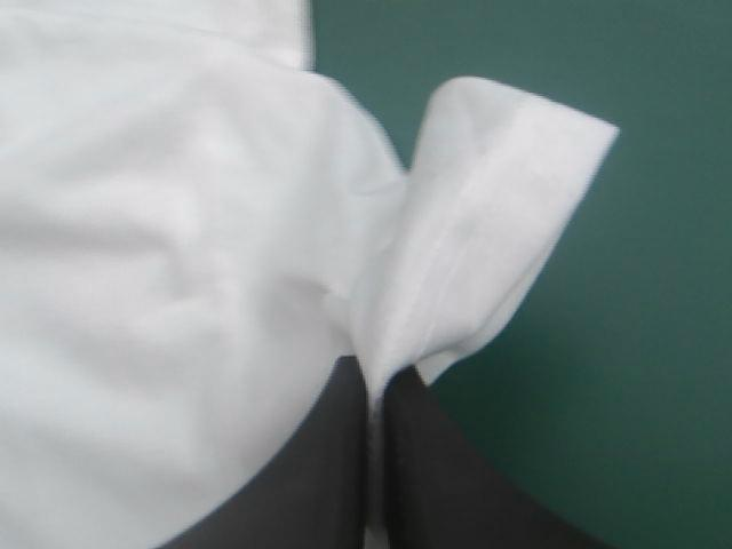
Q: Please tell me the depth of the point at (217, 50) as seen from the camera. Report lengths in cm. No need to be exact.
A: 22 cm
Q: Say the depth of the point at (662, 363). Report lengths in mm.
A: 194 mm
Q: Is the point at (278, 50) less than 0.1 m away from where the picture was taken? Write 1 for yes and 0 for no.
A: 0
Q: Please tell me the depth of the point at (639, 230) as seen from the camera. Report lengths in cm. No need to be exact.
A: 20 cm
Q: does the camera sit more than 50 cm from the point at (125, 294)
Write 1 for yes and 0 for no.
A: 0
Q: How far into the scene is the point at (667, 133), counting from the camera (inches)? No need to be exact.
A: 8 in
